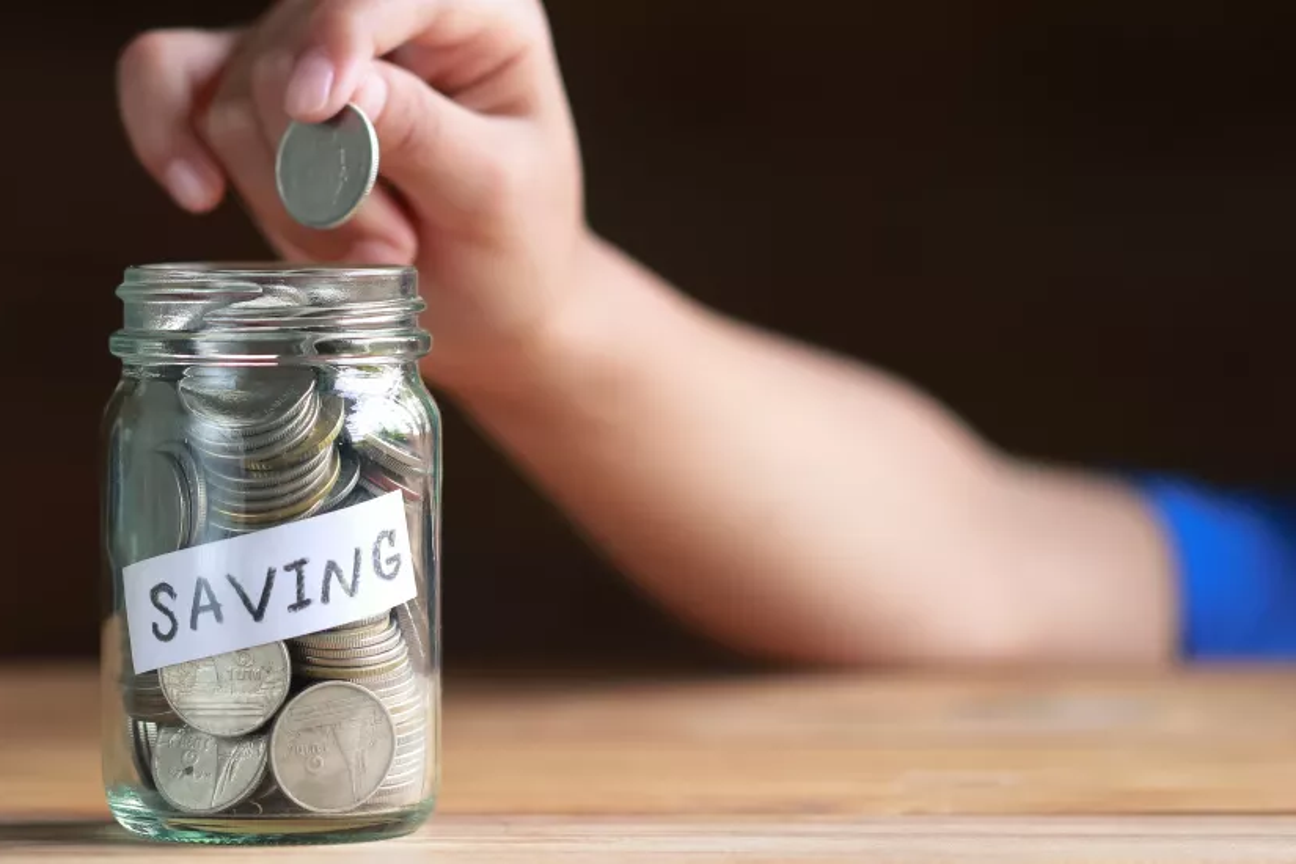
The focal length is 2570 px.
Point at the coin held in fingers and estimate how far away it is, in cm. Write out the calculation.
Location: (327, 168)
Endpoints: (297, 220), (360, 109)
Size in pixels = √((360 - 297)² + (220 - 109)²) = 128 px
True size ≈ 2.5 cm
Distance = focal length × true size / size in pixels = 2570 × 2.5 / 128 = 50.2 cm
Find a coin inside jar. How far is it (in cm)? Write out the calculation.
Location: (332, 746)
Endpoints: (300, 806), (363, 688)
Size in pixels = √((363 - 300)² + (806 - 688)²) = 134 px
True size ≈ 2.3 cm
Distance = focal length × true size / size in pixels = 2570 × 2.3 / 134 = 44.1 cm
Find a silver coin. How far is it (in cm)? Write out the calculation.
Location: (244, 393)
Endpoints: (179, 398), (313, 390)
Size in pixels = √((313 - 179)² + (398 - 390)²) = 134 px
True size ≈ 2.3 cm
Distance = focal length × true size / size in pixels = 2570 × 2.3 / 134 = 44.1 cm
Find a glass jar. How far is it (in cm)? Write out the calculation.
Location: (272, 556)
Endpoints: (272, 269), (272, 839)
Size in pixels = 839 - 269 = 570 px
True size ≈ 9.9 cm
Distance = focal length × true size / size in pixels = 2570 × 9.9 / 570 = 44.6 cm
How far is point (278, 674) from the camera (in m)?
0.436
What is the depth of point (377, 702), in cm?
44.1
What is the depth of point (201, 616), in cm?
43.9
